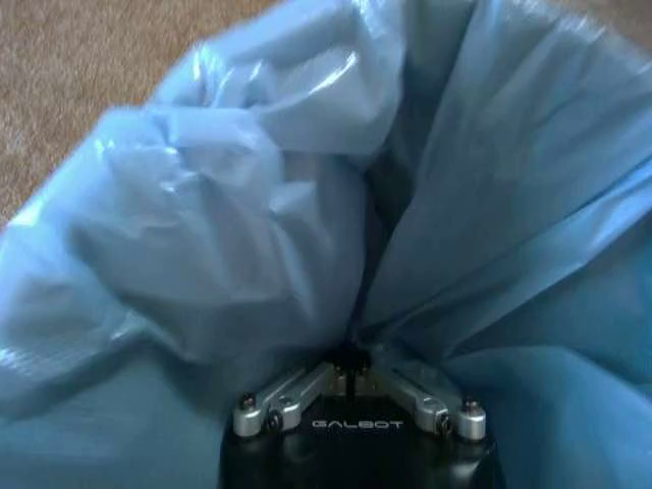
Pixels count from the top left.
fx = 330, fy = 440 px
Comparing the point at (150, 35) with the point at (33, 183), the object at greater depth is the point at (150, 35).
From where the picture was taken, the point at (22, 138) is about 12.3 in away.
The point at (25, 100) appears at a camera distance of 12.6 in.
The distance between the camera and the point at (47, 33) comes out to 13.2 in.
